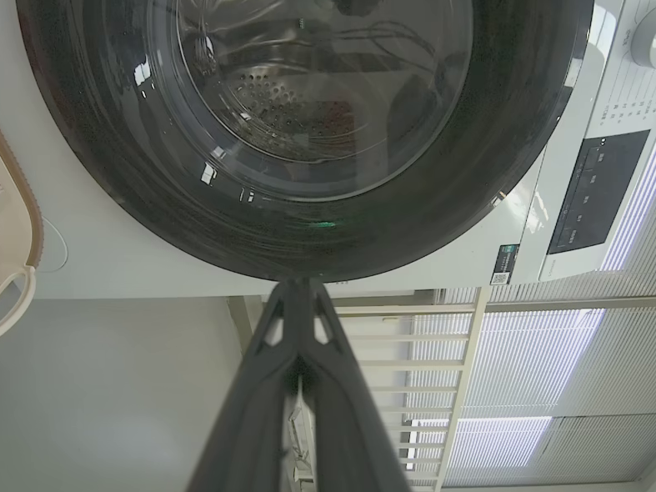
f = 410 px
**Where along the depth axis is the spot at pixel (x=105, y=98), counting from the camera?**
14.2 in

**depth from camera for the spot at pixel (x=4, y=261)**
16.3 in

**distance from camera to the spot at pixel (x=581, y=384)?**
83.0 in

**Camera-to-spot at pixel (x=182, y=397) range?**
45.6 in

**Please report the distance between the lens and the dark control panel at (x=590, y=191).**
18.4 in

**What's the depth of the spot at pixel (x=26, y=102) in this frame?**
15.4 in

